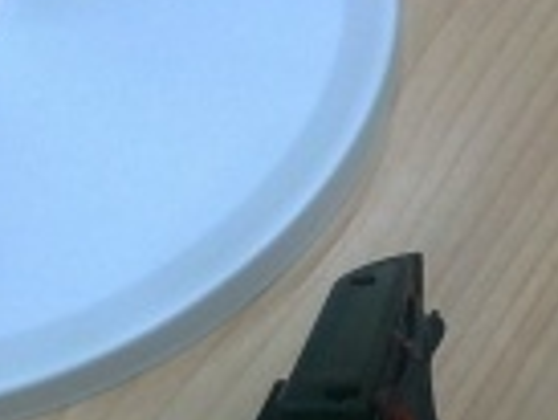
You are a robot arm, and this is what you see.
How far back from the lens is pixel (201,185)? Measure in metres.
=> 0.199 metres
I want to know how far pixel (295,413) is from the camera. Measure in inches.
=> 3.0 inches
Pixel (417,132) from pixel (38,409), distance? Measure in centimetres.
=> 10.1 centimetres
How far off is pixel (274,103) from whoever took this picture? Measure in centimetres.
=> 20.9 centimetres
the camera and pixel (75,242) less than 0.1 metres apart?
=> no
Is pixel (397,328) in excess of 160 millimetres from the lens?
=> no
